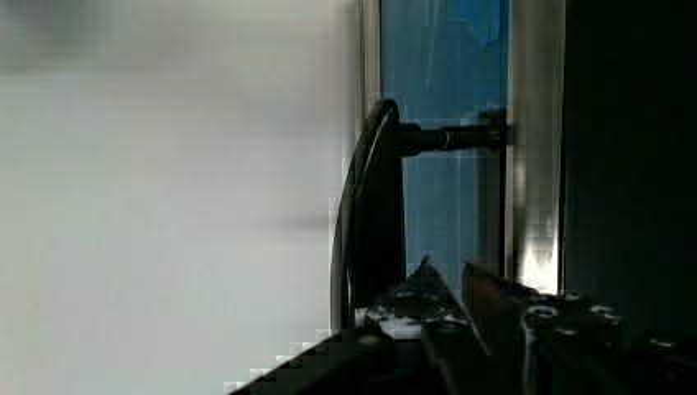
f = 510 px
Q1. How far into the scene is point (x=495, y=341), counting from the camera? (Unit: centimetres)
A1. around 13.0 centimetres

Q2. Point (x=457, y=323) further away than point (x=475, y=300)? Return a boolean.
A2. false

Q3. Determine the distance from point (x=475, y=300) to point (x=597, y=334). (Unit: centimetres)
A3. around 4.1 centimetres

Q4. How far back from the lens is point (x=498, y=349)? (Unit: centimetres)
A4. around 12.8 centimetres

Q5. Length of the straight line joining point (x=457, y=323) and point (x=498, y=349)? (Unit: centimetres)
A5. around 2.1 centimetres

